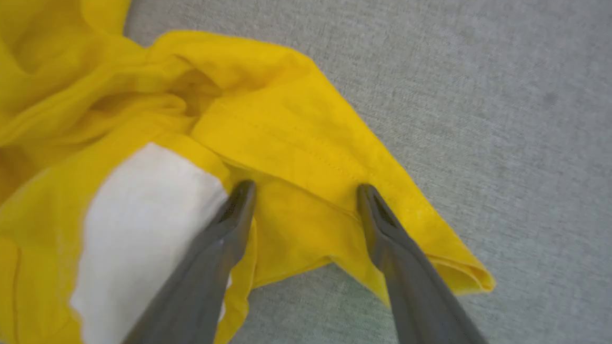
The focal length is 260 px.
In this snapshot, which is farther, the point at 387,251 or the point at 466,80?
the point at 466,80

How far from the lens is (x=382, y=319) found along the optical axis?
0.330 feet

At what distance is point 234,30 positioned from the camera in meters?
0.094

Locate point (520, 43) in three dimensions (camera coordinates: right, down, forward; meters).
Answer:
(0.088, -0.053, 0.106)

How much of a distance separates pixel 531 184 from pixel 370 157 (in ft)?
0.226

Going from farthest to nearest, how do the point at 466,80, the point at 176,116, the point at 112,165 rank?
1. the point at 466,80
2. the point at 176,116
3. the point at 112,165

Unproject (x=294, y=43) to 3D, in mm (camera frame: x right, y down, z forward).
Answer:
(-4, -48, 96)

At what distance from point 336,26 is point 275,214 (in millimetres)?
75

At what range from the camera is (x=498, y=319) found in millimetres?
104

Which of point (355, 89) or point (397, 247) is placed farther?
point (355, 89)

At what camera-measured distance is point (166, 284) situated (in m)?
0.060

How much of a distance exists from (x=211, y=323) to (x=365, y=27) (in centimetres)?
11.1

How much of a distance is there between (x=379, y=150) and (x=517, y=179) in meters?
0.059

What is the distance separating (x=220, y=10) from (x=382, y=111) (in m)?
0.072

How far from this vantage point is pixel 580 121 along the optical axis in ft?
0.356

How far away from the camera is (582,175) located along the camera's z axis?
0.108 meters

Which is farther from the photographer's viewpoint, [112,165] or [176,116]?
[176,116]

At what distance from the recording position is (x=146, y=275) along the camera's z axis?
6.5 centimetres

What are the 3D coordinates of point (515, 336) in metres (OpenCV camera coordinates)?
(0.085, 0.067, 0.105)

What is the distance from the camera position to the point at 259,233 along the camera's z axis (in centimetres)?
9.6

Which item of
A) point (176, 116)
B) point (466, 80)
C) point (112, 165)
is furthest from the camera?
point (466, 80)

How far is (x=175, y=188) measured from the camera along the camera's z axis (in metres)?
0.066
